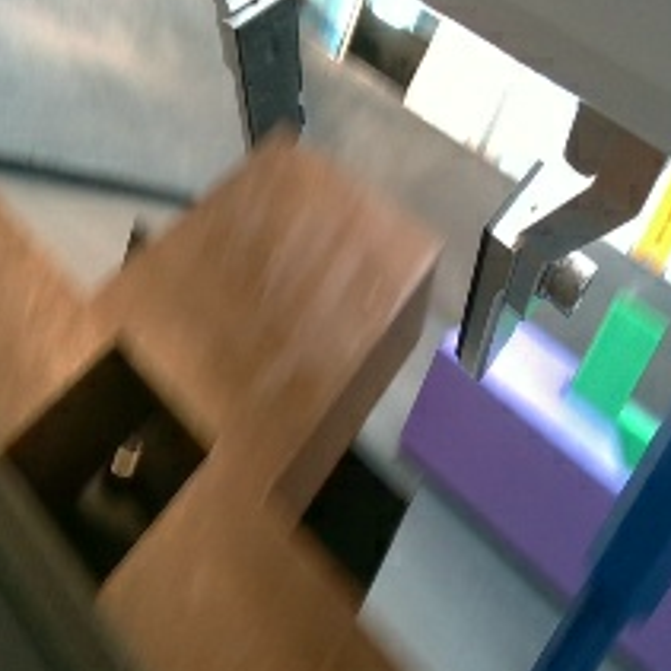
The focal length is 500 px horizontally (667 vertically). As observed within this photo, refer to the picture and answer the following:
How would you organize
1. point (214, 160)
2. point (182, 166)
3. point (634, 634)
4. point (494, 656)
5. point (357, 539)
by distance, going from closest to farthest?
point (357, 539) < point (494, 656) < point (634, 634) < point (182, 166) < point (214, 160)

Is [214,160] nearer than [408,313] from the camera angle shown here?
No

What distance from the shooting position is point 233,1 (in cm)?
13.4

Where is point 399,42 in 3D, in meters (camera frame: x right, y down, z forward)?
(0.344, -1.185, 2.662)

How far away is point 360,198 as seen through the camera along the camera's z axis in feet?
0.478

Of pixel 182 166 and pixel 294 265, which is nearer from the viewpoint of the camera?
pixel 294 265

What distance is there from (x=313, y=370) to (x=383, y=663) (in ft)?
0.157

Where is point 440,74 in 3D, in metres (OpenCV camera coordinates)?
(0.133, -0.247, 0.623)

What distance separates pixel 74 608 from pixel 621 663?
24.2 cm

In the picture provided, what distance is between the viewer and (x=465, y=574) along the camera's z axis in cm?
22.2

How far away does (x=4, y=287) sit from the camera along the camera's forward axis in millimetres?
121

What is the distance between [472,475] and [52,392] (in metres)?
0.200

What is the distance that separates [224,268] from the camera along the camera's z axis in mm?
129

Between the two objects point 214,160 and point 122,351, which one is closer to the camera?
point 122,351

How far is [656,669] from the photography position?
21.9 cm

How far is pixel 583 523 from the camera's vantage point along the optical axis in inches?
9.04

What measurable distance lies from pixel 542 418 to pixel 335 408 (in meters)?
0.170

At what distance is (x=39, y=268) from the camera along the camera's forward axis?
0.125m

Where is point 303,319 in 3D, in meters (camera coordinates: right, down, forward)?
(-0.008, -0.003, 0.121)

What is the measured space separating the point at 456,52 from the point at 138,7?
15.21 inches

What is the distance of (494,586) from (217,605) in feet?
0.563

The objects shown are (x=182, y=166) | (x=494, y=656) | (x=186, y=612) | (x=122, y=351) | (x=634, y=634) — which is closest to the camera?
(x=186, y=612)

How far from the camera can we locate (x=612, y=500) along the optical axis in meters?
0.224
